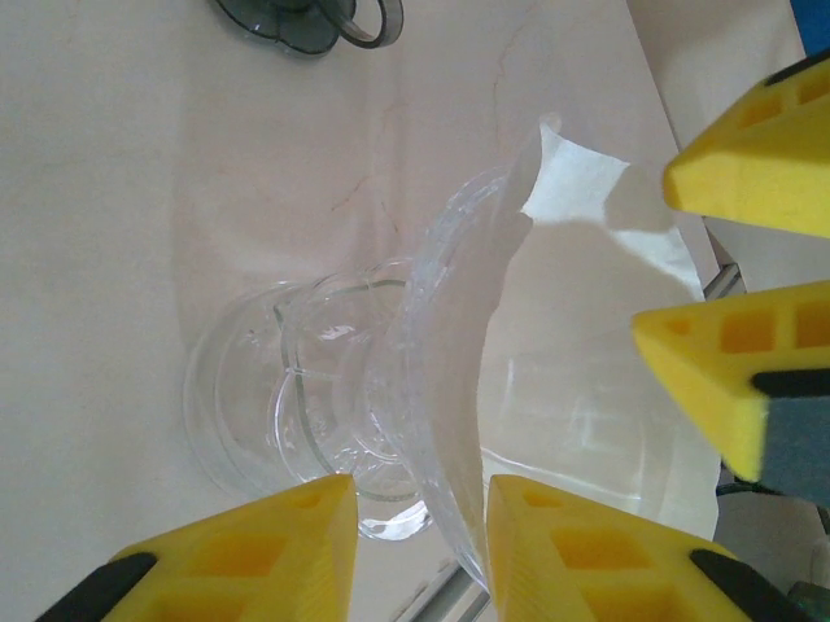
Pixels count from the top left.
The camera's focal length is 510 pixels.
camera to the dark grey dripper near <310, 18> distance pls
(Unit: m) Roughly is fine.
around 0.28 meters
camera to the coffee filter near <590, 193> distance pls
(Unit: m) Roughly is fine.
around 0.12 meters
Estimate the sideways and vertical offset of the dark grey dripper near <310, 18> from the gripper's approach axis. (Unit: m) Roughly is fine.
left 0.06 meters, up 0.10 meters
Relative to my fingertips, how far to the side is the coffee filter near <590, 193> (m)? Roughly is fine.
right 0.04 meters
